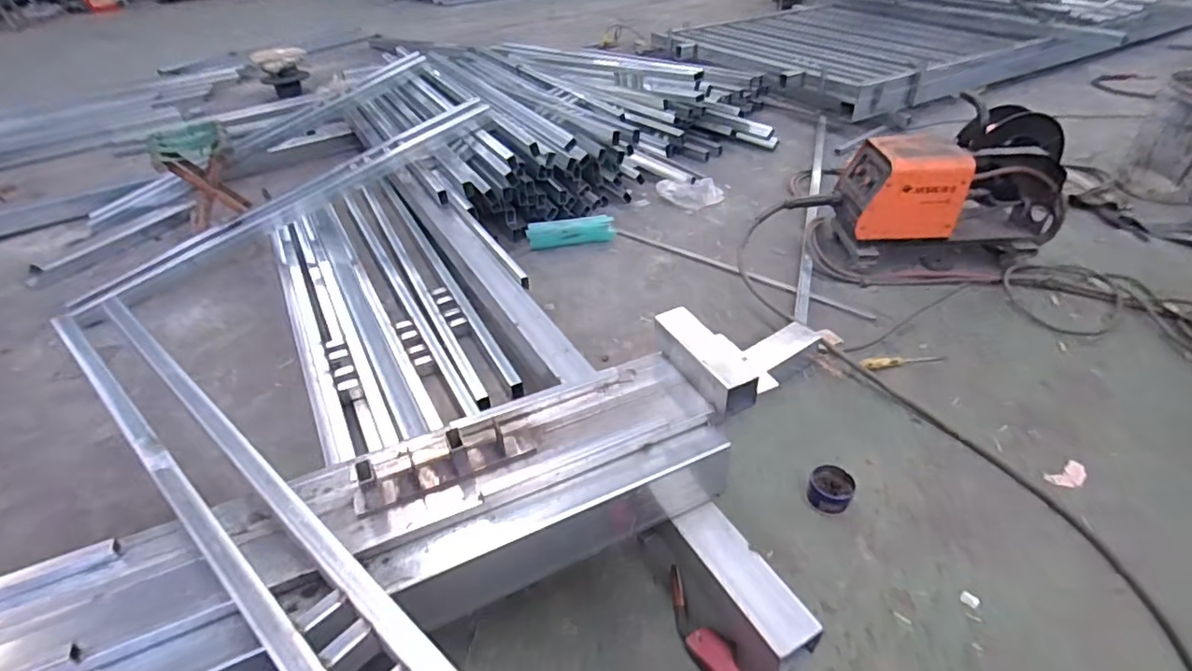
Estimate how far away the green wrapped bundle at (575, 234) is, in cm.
178.4
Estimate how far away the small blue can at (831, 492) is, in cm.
107.1
